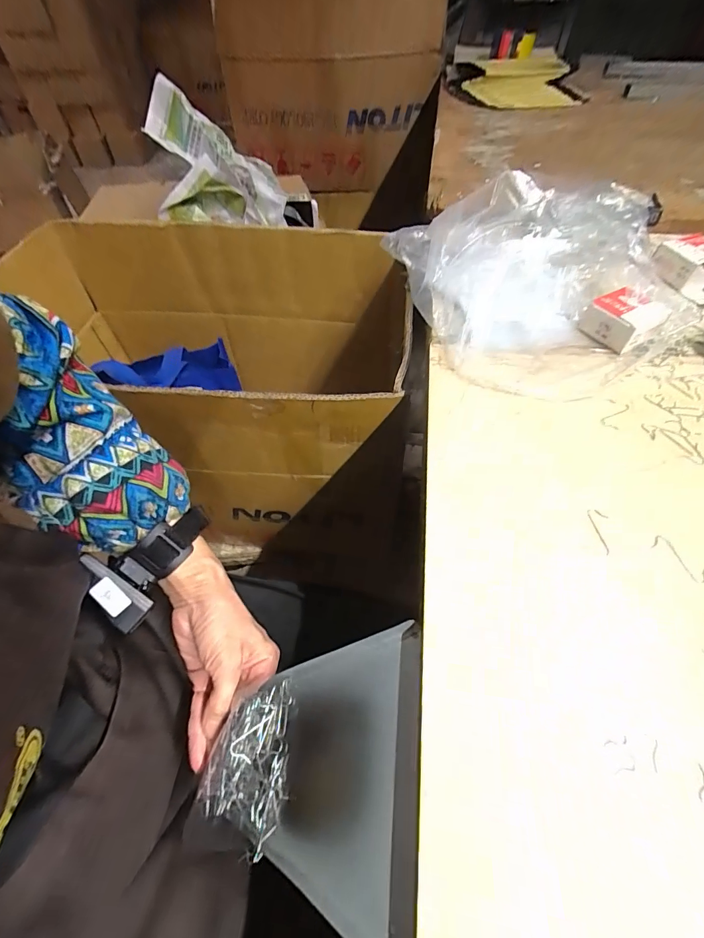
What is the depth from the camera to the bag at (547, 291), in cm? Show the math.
Edges: (424, 321), (650, 200)
Real size parallel to the image plane ≈ 26.5 cm
Size in the image = √((650 − 424)² + (321 − 200)²) = 256 px
Focal length ≈ 400 px
Distance from the camera = focal length × real size ÷ size in the image = 400 × 26.5 ÷ 256 = 41.4 cm
